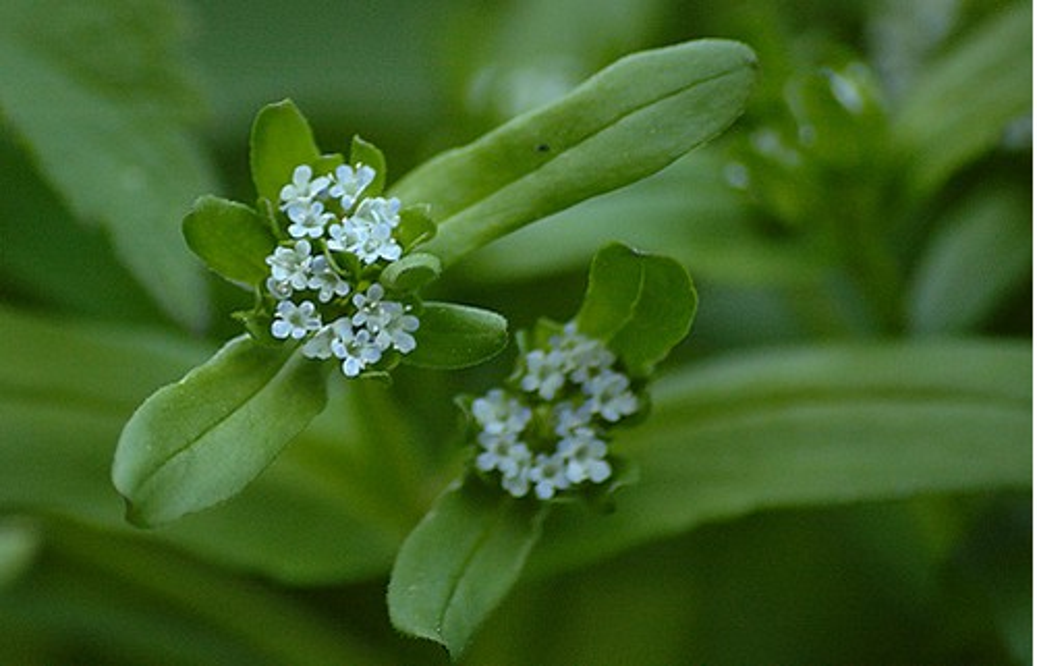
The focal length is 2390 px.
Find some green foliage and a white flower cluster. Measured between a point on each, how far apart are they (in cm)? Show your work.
Green foliage: pixel (214, 430), depth: about 11.8 cm
White flower cluster: pixel (326, 274), depth: about 12.0 cm
Difference in the image plane: about 0.9 cm
Depth difference = 12.0 - 11.8 = 0.2 cm
Straight-line distance = sqrt(difference in the image plane^2 + depth difference^2) = sqrt(0.9^2 + 0.2^2) = 0.9 cm
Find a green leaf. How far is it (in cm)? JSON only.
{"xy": [583, 144], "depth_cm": 12.5}
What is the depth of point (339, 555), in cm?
14.2
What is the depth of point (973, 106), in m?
0.155
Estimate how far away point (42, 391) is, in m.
0.144
